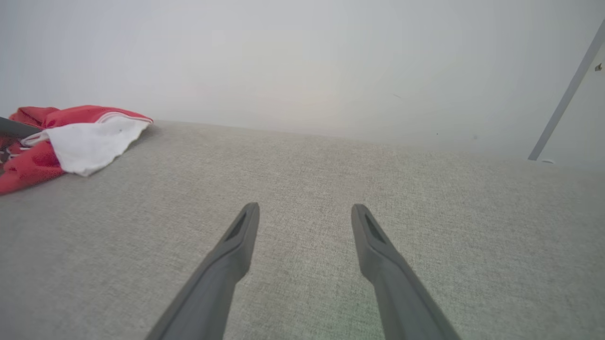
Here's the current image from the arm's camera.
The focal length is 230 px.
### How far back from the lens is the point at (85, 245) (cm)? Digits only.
18

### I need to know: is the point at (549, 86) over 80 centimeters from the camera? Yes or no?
No

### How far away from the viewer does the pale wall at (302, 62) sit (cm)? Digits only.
41

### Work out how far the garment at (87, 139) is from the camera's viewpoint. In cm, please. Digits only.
28

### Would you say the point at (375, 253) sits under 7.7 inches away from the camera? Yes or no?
Yes

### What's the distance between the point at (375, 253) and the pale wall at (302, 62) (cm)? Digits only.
40

